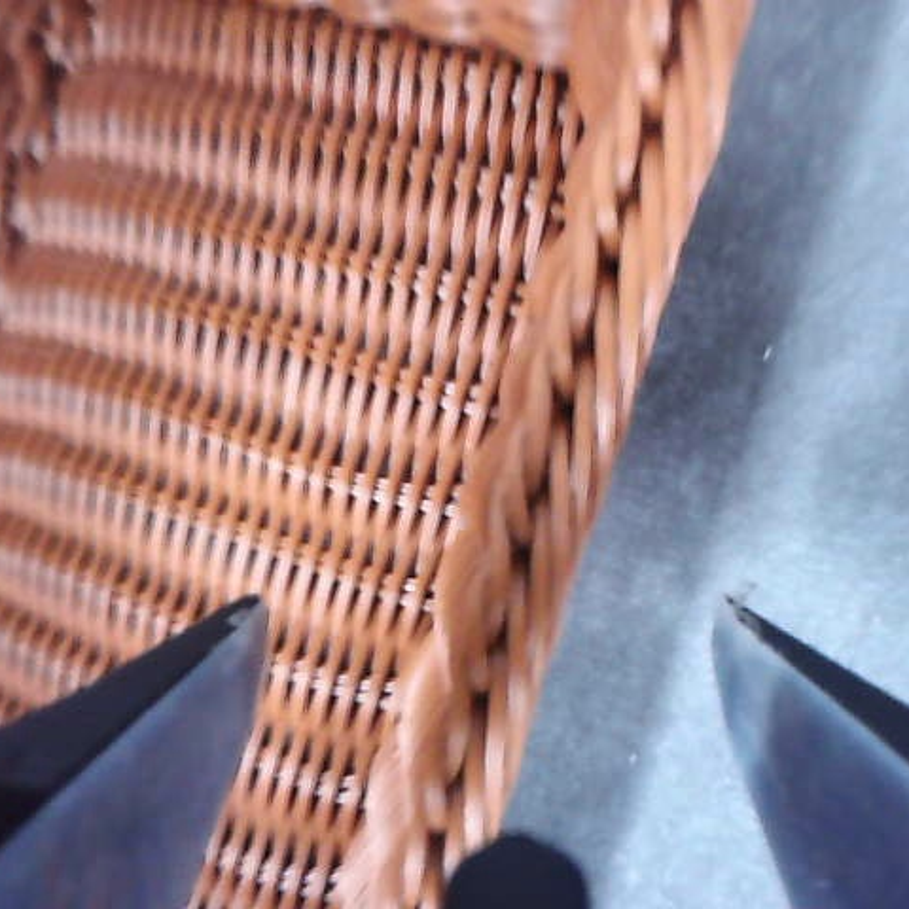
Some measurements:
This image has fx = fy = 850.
In the wrist camera view, aligning the jaws with the wicker basket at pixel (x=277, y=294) takes a move of 5.1 cm to the left and 3.6 cm up.
Along the tool axis, the wicker basket sits beyond the tool tip by 8.5 cm.
